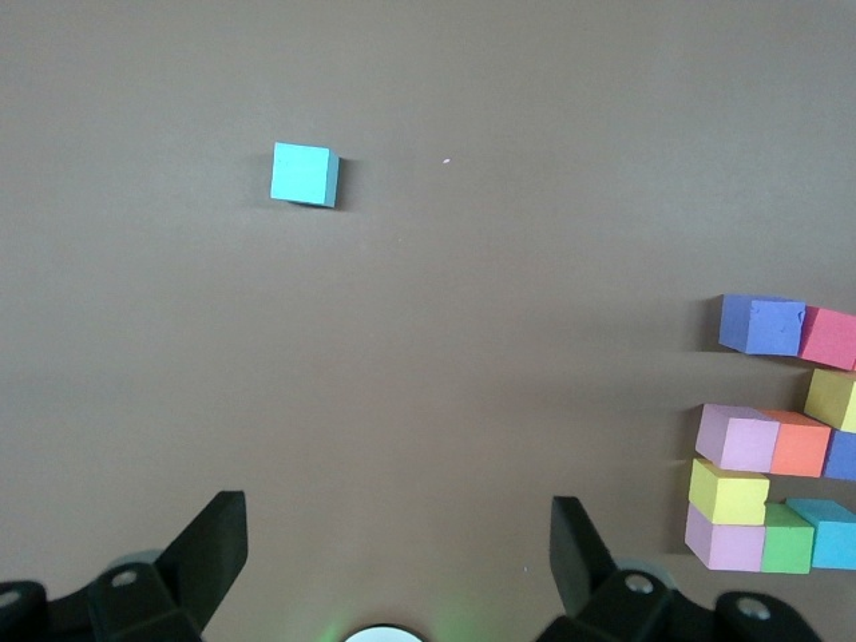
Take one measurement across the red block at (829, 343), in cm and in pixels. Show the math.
Physical span ≈ 6.0 cm
Opposite edges: (826, 363), (835, 311)
Apparent span = √((835 - 826)² + (363 - 311)²) = 53 px
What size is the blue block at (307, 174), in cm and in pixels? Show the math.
Physical span ≈ 6.9 cm
Opposite edges: (274, 170), (337, 178)
Apparent span = √((337 - 274)² + (178 - 170)²) = 64 px
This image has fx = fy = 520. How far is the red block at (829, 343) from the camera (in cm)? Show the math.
Distance = focal length × physical span / apparent span = 520 × 6.0 / 53 = 58.9 cm
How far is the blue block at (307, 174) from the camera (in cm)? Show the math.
Distance = focal length × physical span / apparent span = 520 × 6.9 / 64 = 56.1 cm
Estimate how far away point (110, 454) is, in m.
0.676
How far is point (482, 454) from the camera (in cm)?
66.8
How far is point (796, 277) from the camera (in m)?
0.627
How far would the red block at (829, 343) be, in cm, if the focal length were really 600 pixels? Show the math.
Distance = focal length × physical span / apparent span = 600 × 6.0 / 53 = 67.9 cm
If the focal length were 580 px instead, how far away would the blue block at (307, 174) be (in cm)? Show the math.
Distance = focal length × physical span / apparent span = 580 × 6.9 / 64 = 62.5 cm
